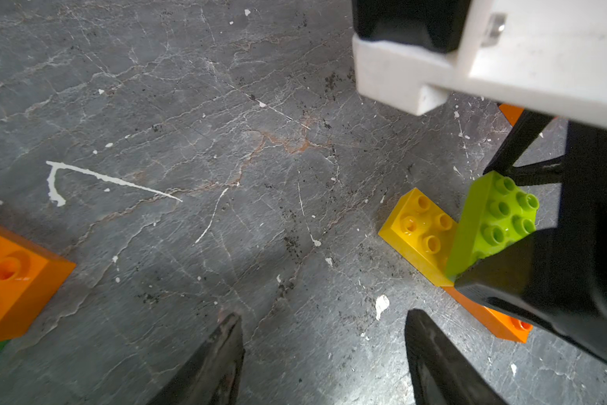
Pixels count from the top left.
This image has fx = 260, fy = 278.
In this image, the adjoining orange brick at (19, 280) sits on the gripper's left.
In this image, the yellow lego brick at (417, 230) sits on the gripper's right.
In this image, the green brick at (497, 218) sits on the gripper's right.
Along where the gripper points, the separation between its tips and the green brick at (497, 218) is 6 cm.
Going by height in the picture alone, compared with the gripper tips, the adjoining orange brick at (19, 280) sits higher.
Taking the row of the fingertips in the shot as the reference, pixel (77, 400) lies below it.
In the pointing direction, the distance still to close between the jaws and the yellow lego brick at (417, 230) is 6 cm.
